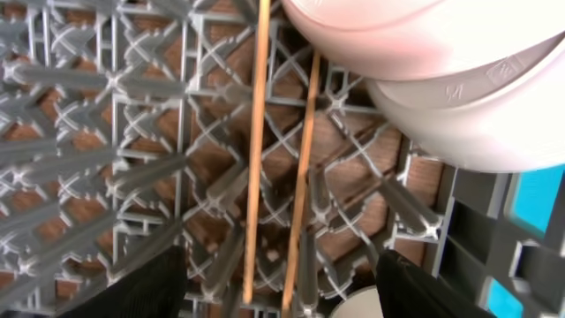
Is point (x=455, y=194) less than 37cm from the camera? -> Yep.
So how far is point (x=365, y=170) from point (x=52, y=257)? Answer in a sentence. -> The estimated distance from point (x=52, y=257) to point (x=365, y=170) is 21.1cm.
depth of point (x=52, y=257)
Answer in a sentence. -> Seen from the camera, point (x=52, y=257) lies at a depth of 16.8cm.
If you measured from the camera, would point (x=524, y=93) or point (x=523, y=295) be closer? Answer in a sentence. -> Out of point (x=524, y=93) and point (x=523, y=295), closest to the camera is point (x=524, y=93).
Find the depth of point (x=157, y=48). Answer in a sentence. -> The camera sees point (x=157, y=48) at a depth of 20.0cm.
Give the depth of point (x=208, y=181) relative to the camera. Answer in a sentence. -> In this image, the depth of point (x=208, y=181) is roughly 22.7cm.
